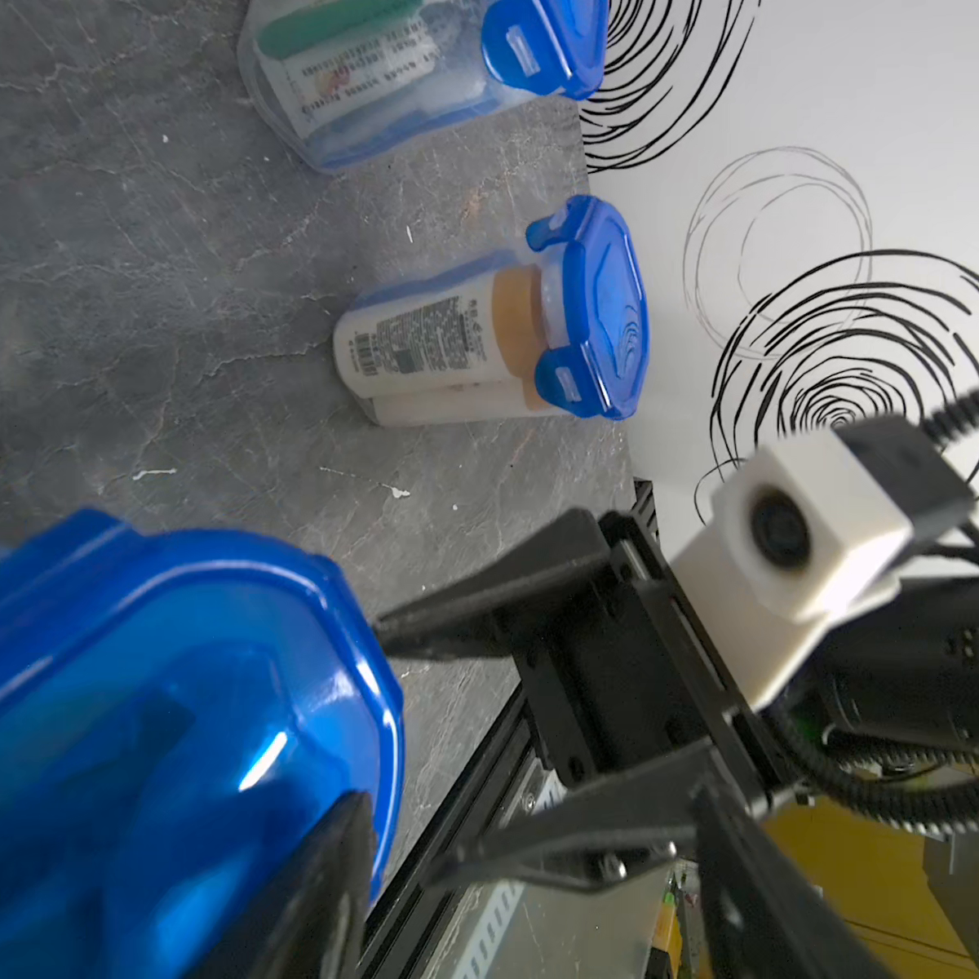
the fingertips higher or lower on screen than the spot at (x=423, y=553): lower
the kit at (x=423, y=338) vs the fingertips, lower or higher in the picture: higher
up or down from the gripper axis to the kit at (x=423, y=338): up
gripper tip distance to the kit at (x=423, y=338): 20.3 cm
